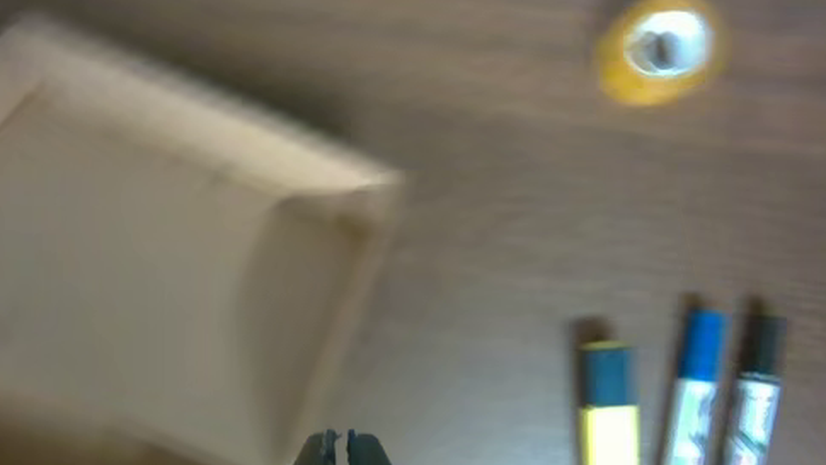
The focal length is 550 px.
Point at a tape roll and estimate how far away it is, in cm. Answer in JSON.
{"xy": [663, 43], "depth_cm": 31.0}
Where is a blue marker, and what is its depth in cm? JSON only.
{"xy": [697, 378], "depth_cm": 30.6}
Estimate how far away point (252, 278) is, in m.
0.26
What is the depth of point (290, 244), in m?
0.27
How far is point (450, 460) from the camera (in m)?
0.32
